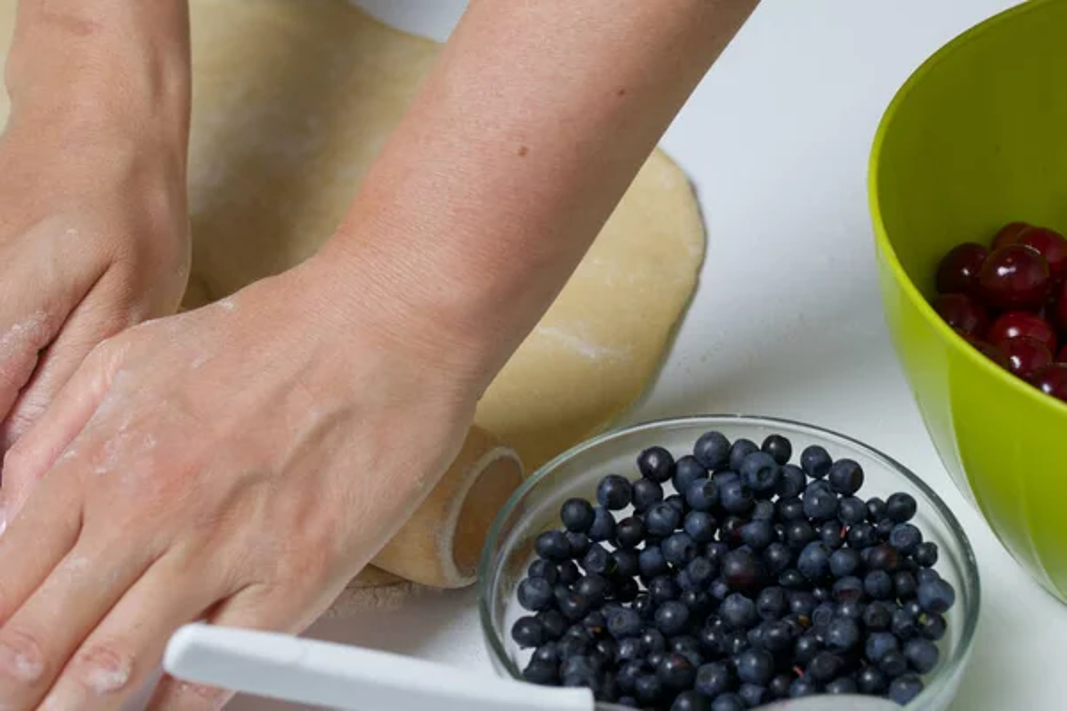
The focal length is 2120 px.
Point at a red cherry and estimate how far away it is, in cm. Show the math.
Location: (1014, 279)
Edges: (978, 279), (1051, 279)
Size in the image = 1051 − 978 = 73 px
True size ≈ 2.2 cm
Depth = focal length × true size ÷ size in the image = 2120 × 2.2 ÷ 73 = 63.9 cm
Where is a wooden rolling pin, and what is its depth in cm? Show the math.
Location: (456, 516)
Edges: (409, 580), (504, 445)
Size in the image = √((504 − 409)² + (580 − 445)²) = 165 px
True size ≈ 4.9 cm
Depth = focal length × true size ÷ size in the image = 2120 × 4.9 ÷ 165 = 63.0 cm
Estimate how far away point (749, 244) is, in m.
0.753
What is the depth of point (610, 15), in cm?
56.7
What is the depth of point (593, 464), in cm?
62.2
